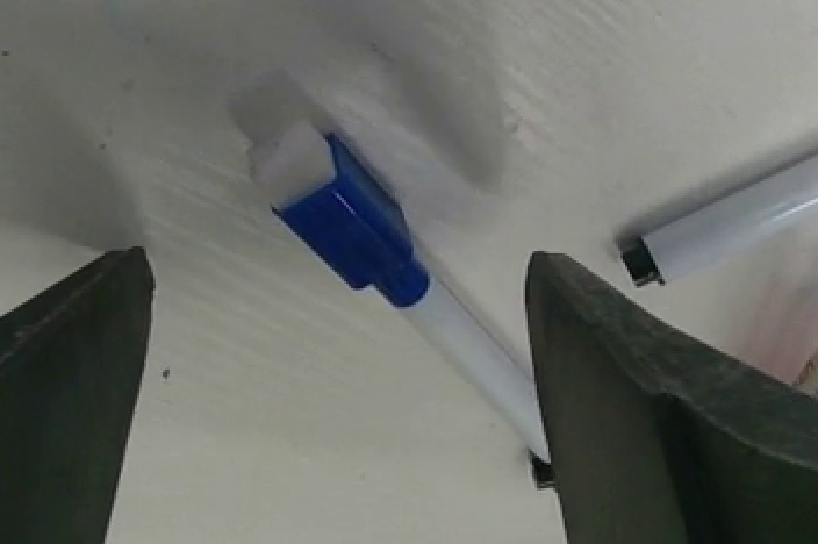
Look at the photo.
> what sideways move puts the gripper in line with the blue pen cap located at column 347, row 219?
Right 2 mm
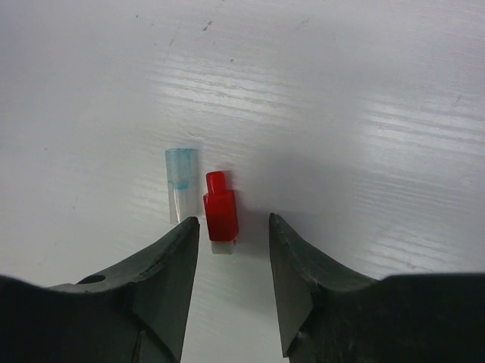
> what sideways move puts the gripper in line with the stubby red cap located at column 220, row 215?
Left 6 mm
